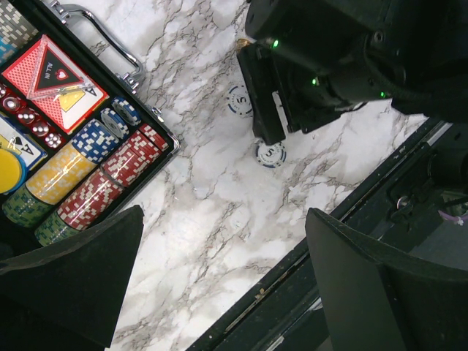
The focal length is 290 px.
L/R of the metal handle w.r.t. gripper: left
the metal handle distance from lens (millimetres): 319
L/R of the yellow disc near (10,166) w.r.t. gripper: left
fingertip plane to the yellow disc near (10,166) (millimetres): 129
